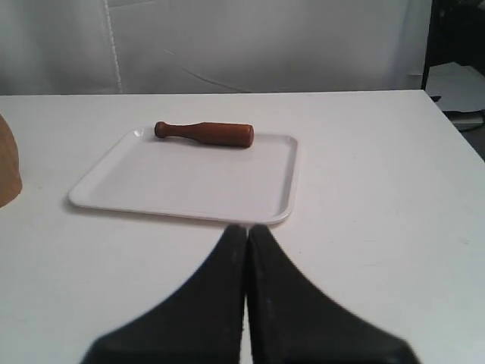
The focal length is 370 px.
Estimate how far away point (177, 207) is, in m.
0.43
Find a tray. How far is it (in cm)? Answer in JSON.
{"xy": [183, 186], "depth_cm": 46.8}
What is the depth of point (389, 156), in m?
0.51
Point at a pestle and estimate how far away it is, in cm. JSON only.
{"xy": [205, 134], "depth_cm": 54.6}
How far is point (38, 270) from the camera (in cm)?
36.1
